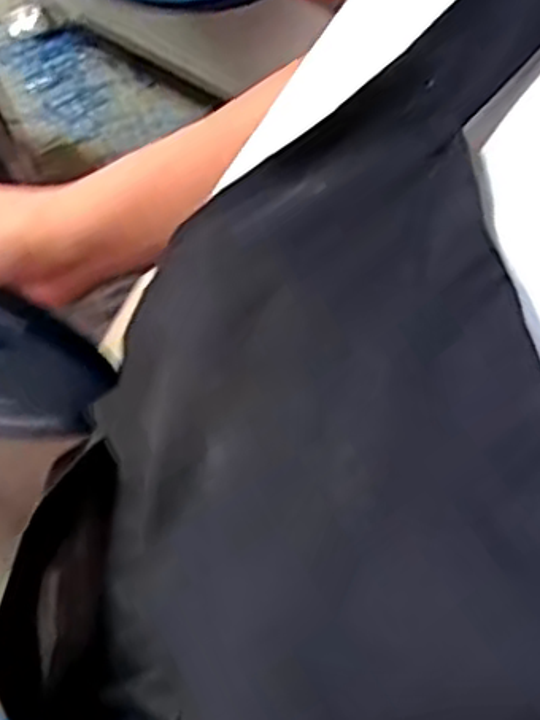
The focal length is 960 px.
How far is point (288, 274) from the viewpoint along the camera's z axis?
1.013ft

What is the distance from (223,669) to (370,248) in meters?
0.133

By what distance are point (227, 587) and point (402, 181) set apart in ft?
0.442

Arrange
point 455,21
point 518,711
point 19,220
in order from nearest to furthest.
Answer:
point 518,711, point 455,21, point 19,220

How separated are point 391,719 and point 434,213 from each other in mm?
131

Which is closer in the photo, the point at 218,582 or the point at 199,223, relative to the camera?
the point at 218,582

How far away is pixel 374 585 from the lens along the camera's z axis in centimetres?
25.6

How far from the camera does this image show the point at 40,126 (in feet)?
4.775

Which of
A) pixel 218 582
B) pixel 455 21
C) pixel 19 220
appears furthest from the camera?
pixel 19 220

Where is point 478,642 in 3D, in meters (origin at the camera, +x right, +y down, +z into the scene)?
(0.046, 0.062, 0.228)

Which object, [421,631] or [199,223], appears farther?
[199,223]

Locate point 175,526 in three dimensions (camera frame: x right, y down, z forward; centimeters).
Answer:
(-3.3, 5.6, 33.3)

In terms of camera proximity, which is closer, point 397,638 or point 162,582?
point 397,638

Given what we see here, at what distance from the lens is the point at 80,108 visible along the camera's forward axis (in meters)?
1.432

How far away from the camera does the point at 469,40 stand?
0.269 metres

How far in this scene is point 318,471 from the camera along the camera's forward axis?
0.942 feet

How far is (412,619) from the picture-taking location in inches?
9.55

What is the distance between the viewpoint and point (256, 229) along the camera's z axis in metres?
0.320

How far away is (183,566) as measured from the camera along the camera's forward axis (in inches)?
12.83

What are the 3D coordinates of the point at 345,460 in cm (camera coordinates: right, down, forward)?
(2.1, 2.8, 27.8)

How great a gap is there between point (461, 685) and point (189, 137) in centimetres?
31.8

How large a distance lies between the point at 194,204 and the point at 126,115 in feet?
3.394

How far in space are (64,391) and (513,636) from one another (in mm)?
454
